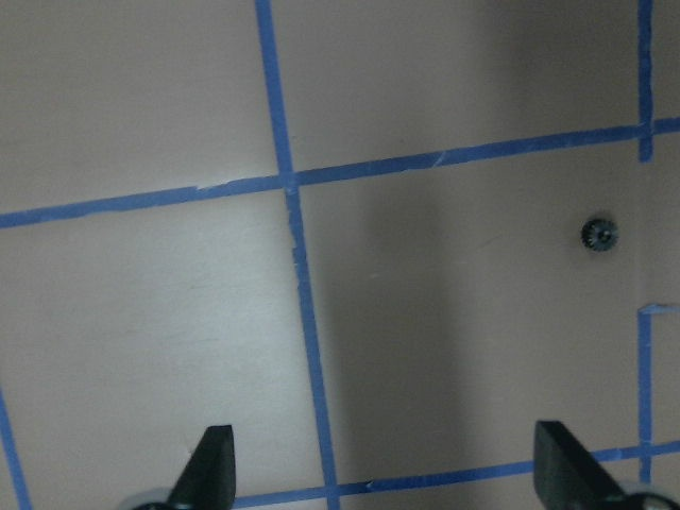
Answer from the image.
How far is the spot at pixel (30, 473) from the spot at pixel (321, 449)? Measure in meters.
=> The 3D distance between the spot at pixel (30, 473) and the spot at pixel (321, 449) comes to 0.230 meters.
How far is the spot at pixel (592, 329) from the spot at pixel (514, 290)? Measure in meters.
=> The 3D distance between the spot at pixel (592, 329) and the spot at pixel (514, 290) comes to 0.065 meters.
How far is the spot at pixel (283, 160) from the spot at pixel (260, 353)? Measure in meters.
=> The 3D distance between the spot at pixel (283, 160) and the spot at pixel (260, 353) comes to 0.141 meters.
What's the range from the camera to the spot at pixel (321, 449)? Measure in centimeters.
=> The spot at pixel (321, 449) appears at a camera distance of 38.0 centimeters.
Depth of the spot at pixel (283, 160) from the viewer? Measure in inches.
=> The distance between the lens and the spot at pixel (283, 160) is 13.3 inches.
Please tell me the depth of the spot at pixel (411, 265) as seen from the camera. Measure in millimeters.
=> From the viewpoint of this photo, the spot at pixel (411, 265) is 350 millimeters away.
